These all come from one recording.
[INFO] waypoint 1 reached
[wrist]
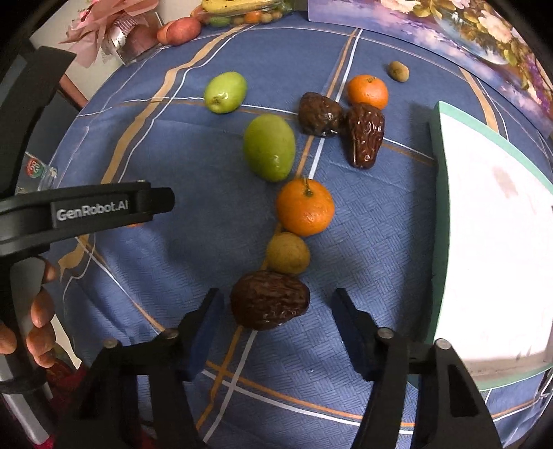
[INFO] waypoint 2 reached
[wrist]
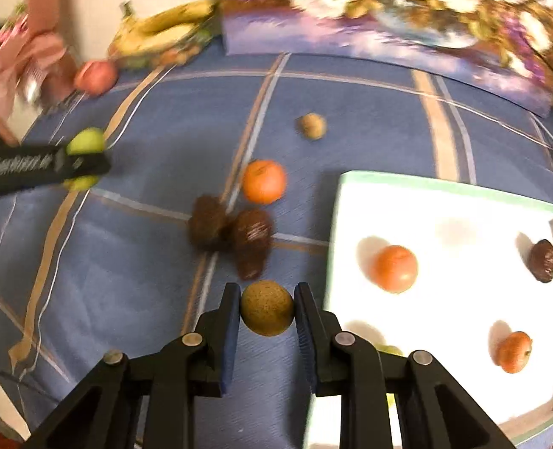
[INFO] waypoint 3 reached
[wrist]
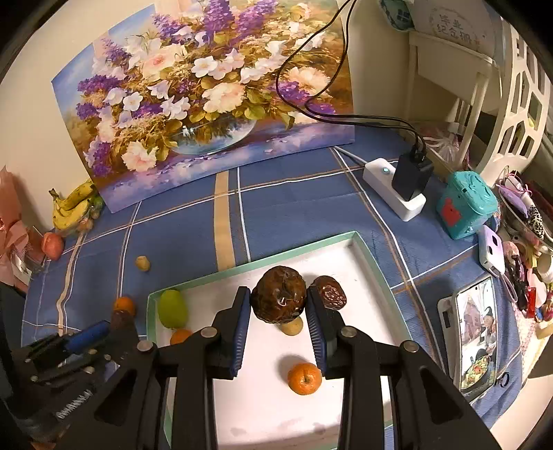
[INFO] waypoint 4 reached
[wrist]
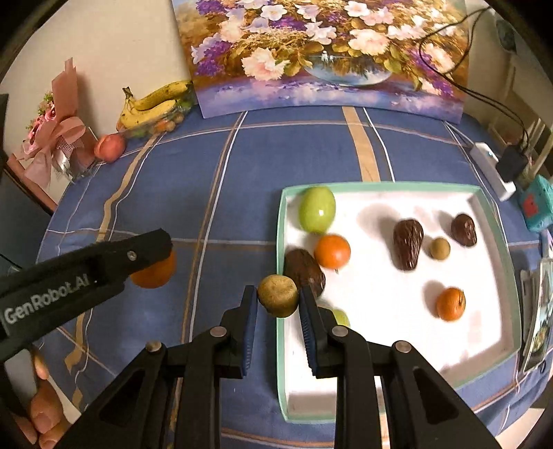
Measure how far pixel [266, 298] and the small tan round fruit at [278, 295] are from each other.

~0.3 inches

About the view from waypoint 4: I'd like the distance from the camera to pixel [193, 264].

~9.2 inches

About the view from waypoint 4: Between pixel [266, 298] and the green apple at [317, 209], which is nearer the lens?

pixel [266, 298]

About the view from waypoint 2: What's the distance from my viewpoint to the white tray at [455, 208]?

~7.9 inches

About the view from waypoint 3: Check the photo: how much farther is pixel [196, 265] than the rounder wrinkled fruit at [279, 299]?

~7.3 inches

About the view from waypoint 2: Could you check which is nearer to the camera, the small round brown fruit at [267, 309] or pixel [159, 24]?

the small round brown fruit at [267, 309]

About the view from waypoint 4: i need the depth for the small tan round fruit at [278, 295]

~4.4 inches

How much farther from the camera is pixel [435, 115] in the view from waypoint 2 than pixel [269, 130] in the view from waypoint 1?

4.7 inches

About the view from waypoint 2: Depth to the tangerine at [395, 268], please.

~6.3 inches

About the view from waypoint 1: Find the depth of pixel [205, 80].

~7.9 inches

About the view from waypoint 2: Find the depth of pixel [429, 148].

~9.0 inches

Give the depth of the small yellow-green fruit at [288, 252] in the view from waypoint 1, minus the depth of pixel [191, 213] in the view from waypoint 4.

-5.9 inches

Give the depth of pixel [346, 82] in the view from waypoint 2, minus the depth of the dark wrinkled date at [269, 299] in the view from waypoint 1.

7.1 inches

